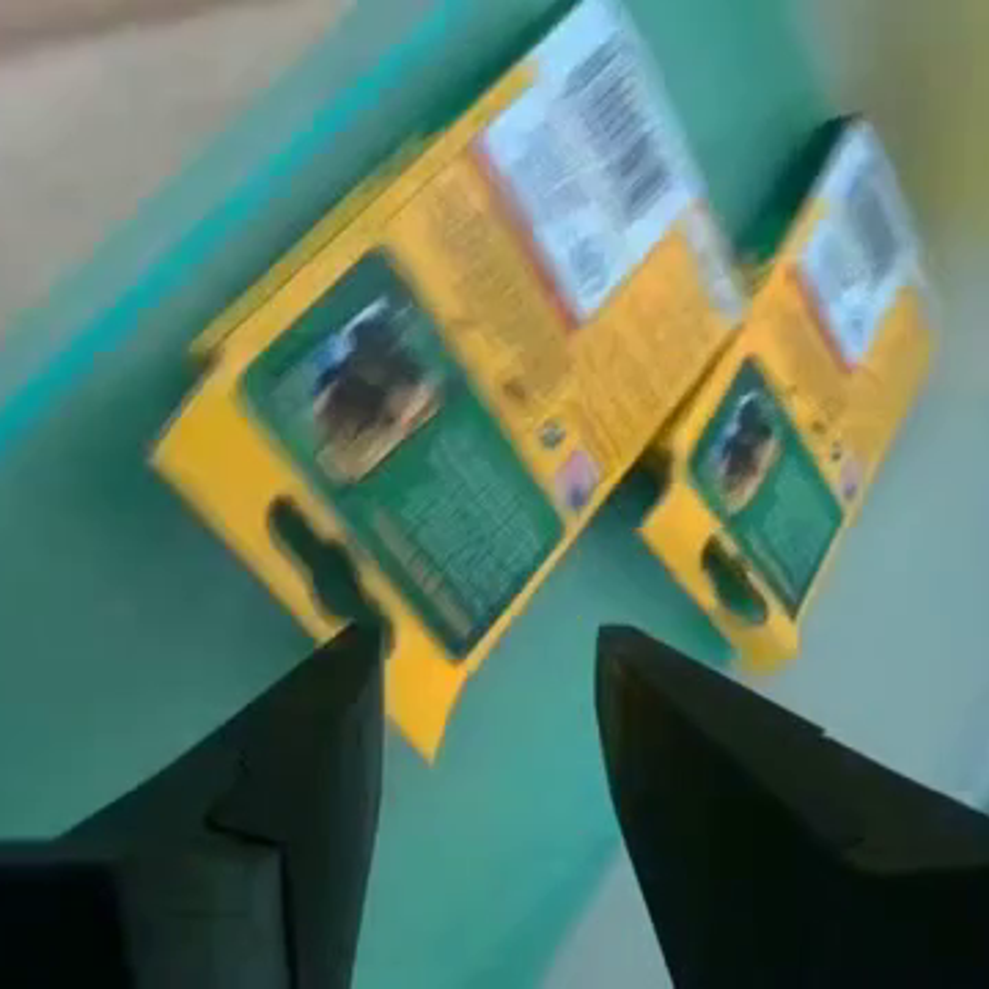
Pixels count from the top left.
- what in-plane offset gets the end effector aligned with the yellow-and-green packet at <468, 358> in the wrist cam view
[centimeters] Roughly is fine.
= left by 0 and up by 3
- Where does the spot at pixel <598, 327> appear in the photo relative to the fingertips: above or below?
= Above.
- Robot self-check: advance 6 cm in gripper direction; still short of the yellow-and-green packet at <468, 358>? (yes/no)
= No.
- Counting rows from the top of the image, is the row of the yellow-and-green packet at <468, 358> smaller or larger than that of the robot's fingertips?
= Smaller.
